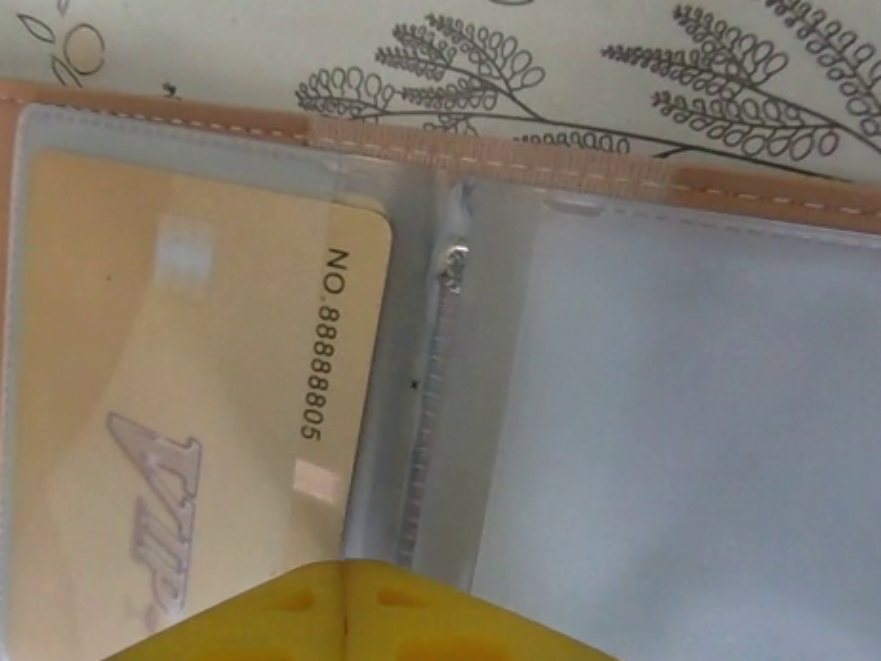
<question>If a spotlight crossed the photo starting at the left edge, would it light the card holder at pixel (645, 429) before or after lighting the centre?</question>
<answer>after</answer>
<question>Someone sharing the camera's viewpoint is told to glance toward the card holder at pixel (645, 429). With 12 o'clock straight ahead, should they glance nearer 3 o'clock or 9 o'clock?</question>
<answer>3 o'clock</answer>
